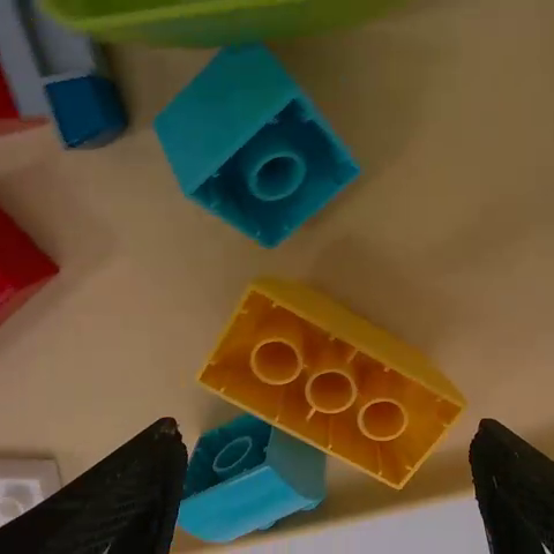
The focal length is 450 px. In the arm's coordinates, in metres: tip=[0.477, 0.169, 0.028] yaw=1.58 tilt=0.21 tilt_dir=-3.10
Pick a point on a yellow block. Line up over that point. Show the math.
Yellow block: pixel (334, 382)
Spot straight below the gripper: (326, 399)
Error right in the image ≈ 0.002 m
Error up in the image ≈ 0.002 m
Image right, in the arm's axes = (cos(yaw), sin(yaw)) = (cos(1.58), sin(1.58)) = (-0.009, 1.000)
Image up, in the arm's axes = (-sin(yaw), cos(yaw)) = (-1.000, -0.009)
Move = error right × image right + error up × image up = 0.002 × (-0.009, 1.000) + 0.002 × (-1.000, -0.009) = (-0.002, 0.002) m
New position = tip + move = (0.477, 0.169) + (-0.002, 0.002) = (0.475, 0.171) m
Length of the move = √((-0.002)² + 0.002²) = 0.003 m
Lined up already (within 0.02 m)? 0.003 < 0.02, so yes
